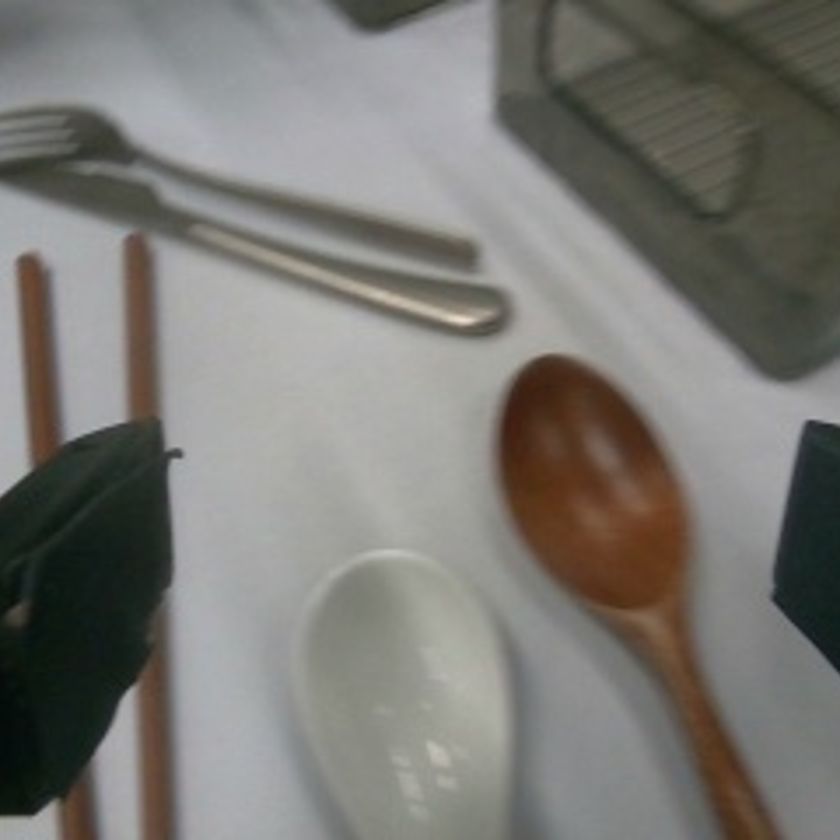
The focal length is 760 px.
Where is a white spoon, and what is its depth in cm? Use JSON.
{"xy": [400, 691], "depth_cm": 15.7}
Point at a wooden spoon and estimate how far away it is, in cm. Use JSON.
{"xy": [610, 509], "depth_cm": 17.1}
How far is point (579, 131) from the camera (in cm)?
23.2
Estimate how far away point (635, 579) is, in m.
0.167
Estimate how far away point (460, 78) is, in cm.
29.3
